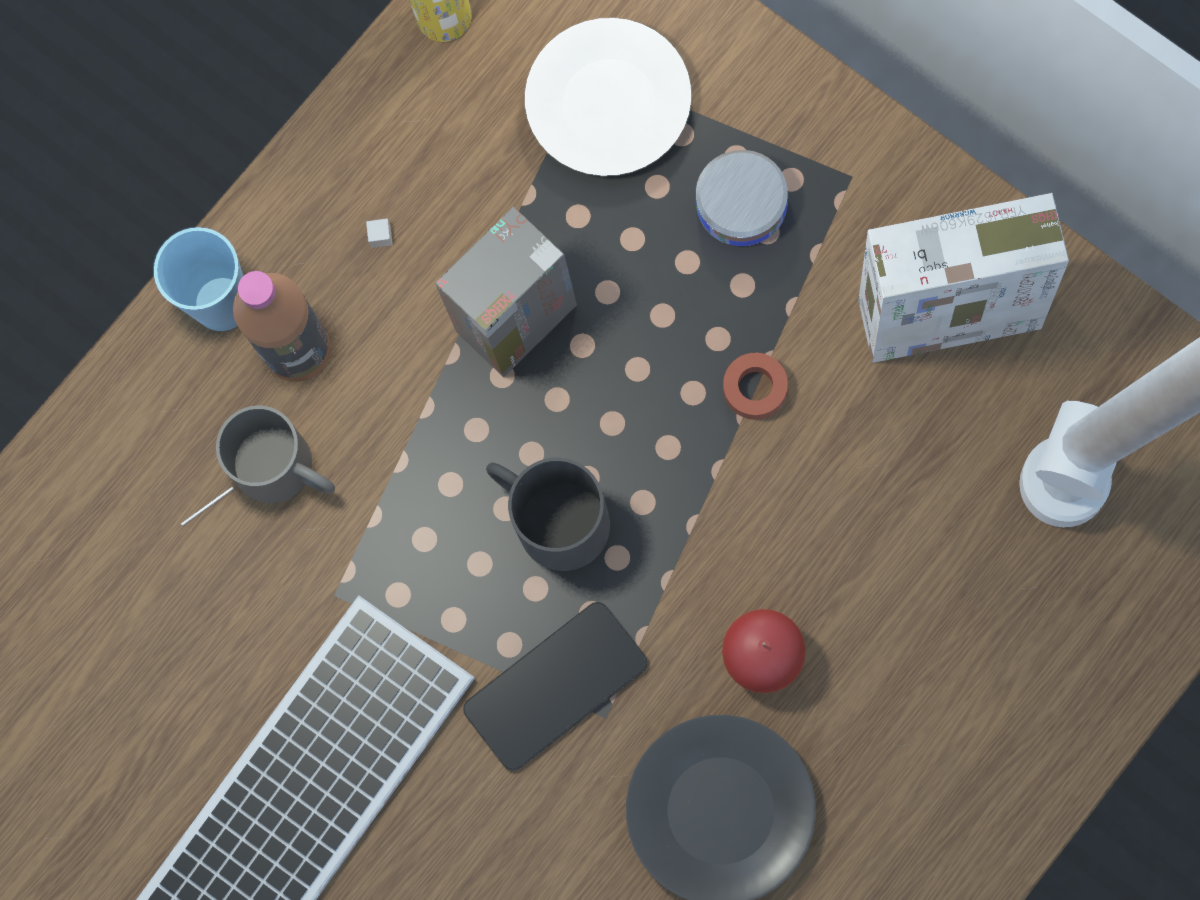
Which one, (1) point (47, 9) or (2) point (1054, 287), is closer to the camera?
(2) point (1054, 287)

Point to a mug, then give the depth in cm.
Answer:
(267, 455), 236.0 cm

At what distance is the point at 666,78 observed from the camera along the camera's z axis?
2.409 metres

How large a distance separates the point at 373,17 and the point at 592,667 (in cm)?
138.8

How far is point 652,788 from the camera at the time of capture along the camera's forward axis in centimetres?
226.3

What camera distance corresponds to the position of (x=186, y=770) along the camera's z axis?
2304 mm

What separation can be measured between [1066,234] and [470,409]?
0.575m

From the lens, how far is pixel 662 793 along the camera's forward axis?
2.266 m

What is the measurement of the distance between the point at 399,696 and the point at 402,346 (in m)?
0.330

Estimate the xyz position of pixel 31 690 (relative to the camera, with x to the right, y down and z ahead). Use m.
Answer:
(-0.519, 0.220, 2.329)

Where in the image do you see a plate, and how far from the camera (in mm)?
(720,809), 2263 mm

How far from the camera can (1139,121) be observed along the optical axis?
91.17 inches

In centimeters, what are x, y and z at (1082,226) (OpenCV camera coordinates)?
(50.0, -23.2, 264.6)

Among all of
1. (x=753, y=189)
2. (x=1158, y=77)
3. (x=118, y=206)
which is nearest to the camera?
(x=1158, y=77)

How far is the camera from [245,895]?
2262 millimetres

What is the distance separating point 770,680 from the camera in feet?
7.328

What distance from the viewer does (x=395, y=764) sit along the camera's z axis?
7.478 ft

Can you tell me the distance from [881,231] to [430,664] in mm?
561

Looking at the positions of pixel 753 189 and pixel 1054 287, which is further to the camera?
pixel 753 189
